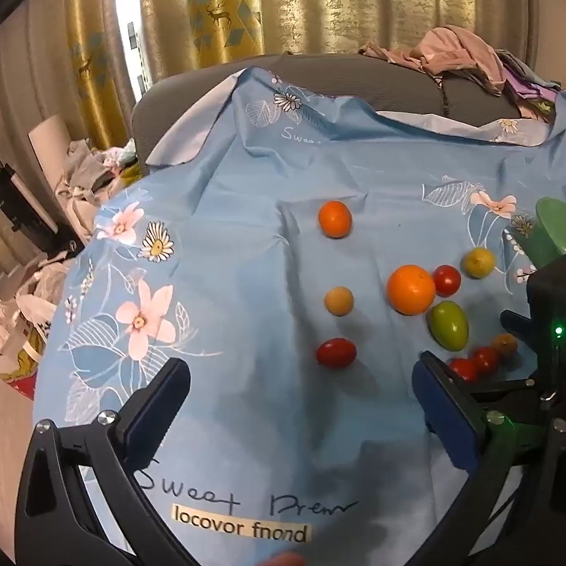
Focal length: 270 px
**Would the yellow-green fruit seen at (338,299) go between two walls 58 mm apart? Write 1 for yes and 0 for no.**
1

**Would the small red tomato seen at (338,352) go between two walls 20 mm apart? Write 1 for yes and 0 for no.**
0

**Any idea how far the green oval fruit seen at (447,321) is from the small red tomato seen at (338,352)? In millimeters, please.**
97 mm

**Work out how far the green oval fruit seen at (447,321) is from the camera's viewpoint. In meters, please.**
0.201 m

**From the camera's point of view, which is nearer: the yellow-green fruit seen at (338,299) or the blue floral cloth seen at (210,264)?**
The yellow-green fruit

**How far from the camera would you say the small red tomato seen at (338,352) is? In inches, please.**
7.9 in

